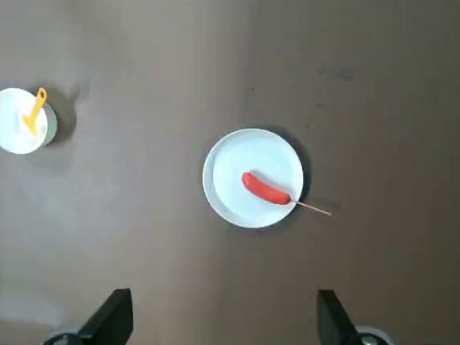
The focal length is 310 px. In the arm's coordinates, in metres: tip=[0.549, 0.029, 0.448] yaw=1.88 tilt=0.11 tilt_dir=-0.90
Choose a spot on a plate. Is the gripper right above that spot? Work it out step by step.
Plate: at (260, 152)
Where the gripper would land: (263, 176)
Offset right in the image: about -0.006 m
Offset up in the image: about 0.044 m
Image right, in the arm's axes = (cos(yaw), sin(yaw)) = (cos(1.88), sin(1.88)) = (-0.304, 0.953)
Image up, in the arm's axes = (-sin(yaw), cos(yaw)) = (-0.953, -0.304)
Move = offset right * image right + offset up * image up = -0.006 * (-0.304, 0.953) + 0.044 * (-0.953, -0.304) = (-0.040, -0.019) m
Goal = tip + move = (0.549, 0.029) + (-0.040, -0.019) = (0.509, 0.010) m
Length of the move = sqrt((-0.040)^2 + (-0.019)^2) = 0.044 m
Lined up (within 0.02 m)? 0.044 >= 0.02, so no
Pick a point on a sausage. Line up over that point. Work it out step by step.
Sausage: at (260, 189)
Where the gripper would land: (263, 176)
Offset right in the image: about -0.005 m
Offset up in the image: about -0.022 m
Image right, in the arm's axes = (cos(yaw), sin(yaw)) = (cos(1.88), sin(1.88)) = (-0.304, 0.953)
Image up, in the arm's axes = (-sin(yaw), cos(yaw)) = (-0.953, -0.304)
Move = offset right * image right + offset up * image up = -0.005 * (-0.304, 0.953) + (-0.022) * (-0.953, -0.304) = (0.022, 0.002) m
Goal = tip + move = (0.549, 0.029) + (0.022, 0.002) = (0.571, 0.031) m
Length of the move = sqrt(0.022^2 + 0.002^2) = 0.022 m
Lined up before the move (within 0.02 m)? 0.022 >= 0.02, so no
